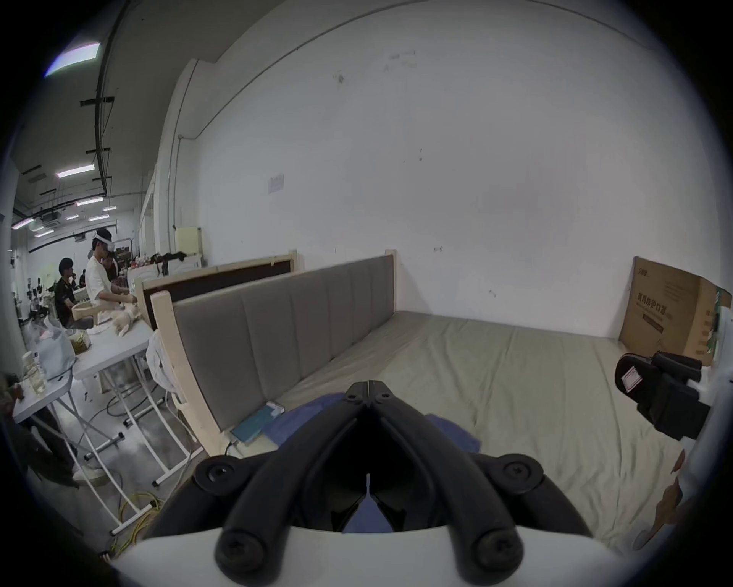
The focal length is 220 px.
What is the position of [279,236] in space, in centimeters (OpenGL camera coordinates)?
(-77.4, 51.1, -178.1)

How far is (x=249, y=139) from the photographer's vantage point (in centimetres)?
176.4

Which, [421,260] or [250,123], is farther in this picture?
[250,123]

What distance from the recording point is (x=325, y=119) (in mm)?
1305

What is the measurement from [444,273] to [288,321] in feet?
2.98

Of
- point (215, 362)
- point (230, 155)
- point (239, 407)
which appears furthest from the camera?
point (230, 155)

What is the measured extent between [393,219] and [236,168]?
206.7cm

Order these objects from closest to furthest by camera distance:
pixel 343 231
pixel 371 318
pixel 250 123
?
pixel 371 318
pixel 343 231
pixel 250 123

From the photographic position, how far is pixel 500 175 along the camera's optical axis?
0.89 metres

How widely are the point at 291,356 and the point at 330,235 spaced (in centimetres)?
107.8

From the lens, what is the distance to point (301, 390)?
631mm

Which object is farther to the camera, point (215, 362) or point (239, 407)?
point (239, 407)

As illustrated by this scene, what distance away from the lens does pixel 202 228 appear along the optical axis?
265.2 cm

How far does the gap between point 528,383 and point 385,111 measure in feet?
5.39

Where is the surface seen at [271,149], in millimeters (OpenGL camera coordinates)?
(-894, 1362, -1622)

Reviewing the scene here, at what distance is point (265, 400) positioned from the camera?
547 millimetres

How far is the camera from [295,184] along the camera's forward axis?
1.57 metres

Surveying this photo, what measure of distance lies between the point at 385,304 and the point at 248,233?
5.624 ft

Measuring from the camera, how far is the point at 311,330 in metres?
0.70

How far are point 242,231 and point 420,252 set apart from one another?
192.7cm

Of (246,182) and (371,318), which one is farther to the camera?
(246,182)

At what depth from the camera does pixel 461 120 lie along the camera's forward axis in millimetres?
890

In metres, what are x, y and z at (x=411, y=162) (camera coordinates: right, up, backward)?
(0.265, 0.776, -1.116)
